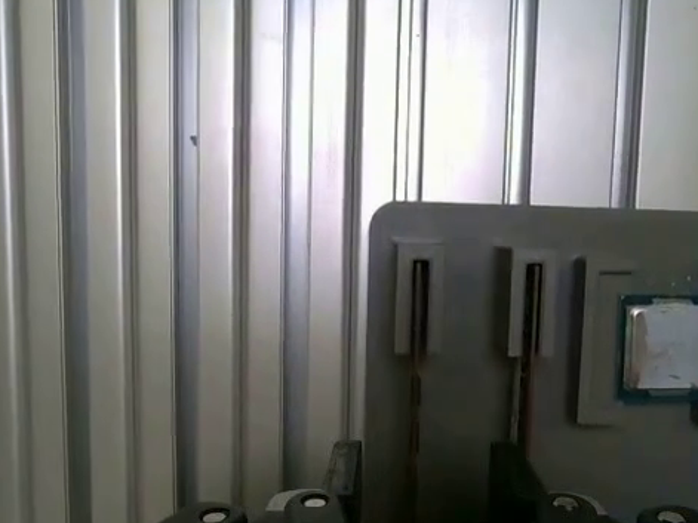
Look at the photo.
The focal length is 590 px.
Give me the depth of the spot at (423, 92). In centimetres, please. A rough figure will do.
21 centimetres

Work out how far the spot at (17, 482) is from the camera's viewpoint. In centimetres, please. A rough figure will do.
22 centimetres

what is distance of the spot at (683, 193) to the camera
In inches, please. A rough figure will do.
8 inches

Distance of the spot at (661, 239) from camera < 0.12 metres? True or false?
false

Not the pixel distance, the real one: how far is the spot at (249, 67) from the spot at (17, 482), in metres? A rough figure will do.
0.17 metres

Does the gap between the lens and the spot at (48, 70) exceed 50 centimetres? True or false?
false

